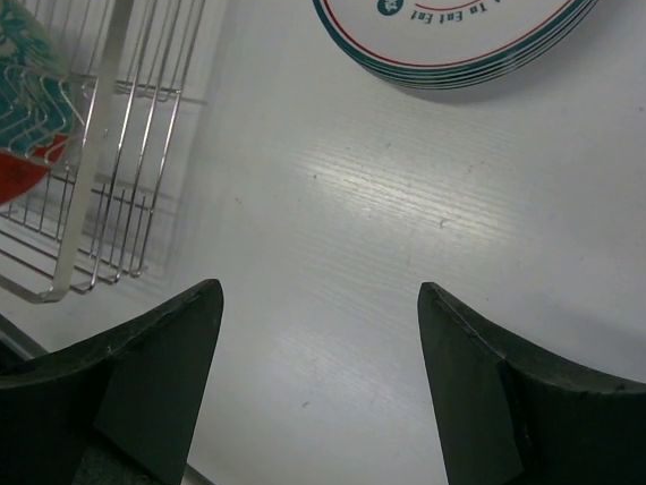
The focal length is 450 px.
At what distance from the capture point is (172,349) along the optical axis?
0.108 meters

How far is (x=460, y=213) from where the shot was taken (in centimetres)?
30.1

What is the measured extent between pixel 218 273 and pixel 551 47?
0.309 m

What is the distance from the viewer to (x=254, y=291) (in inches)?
14.89

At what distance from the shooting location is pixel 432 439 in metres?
0.304

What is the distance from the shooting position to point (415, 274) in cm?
31.4

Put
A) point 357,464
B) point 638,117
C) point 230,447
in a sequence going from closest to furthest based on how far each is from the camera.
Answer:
point 638,117
point 357,464
point 230,447

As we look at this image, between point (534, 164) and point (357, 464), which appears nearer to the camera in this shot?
point (534, 164)

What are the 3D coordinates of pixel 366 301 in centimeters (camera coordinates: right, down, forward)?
(3.2, 4.4, 33.1)

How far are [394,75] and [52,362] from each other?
26.2 cm

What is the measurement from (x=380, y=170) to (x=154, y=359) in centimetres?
25.7

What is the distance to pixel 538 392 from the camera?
6.0 cm

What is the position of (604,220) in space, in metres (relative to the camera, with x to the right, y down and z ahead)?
(0.170, -0.013, 0.261)

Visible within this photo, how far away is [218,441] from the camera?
0.390 metres

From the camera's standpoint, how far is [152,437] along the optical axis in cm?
9.7

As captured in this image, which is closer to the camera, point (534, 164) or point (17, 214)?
point (534, 164)

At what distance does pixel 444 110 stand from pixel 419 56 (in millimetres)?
44

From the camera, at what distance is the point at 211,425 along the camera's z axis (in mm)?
394

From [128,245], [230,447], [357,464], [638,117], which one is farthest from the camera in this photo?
[128,245]

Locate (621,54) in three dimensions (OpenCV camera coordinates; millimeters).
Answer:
(181, -114, 260)

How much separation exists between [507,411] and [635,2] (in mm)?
300

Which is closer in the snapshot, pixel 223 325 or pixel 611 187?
pixel 611 187

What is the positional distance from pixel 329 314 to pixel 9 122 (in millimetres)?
367
